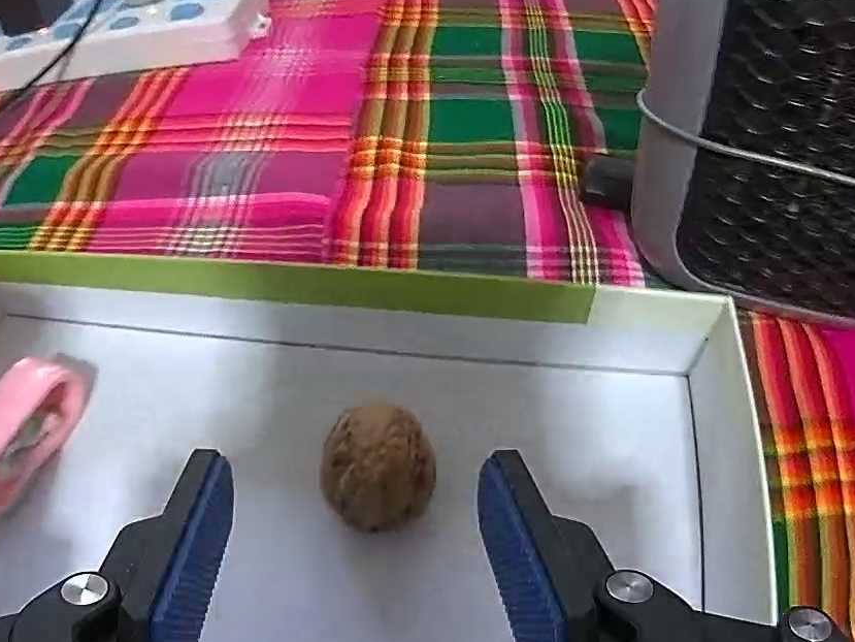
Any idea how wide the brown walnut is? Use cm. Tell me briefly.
Just about 2.6 cm.
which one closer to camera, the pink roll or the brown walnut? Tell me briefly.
The brown walnut is closer to the camera.
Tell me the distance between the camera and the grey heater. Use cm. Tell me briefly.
Approximately 12.0 cm.
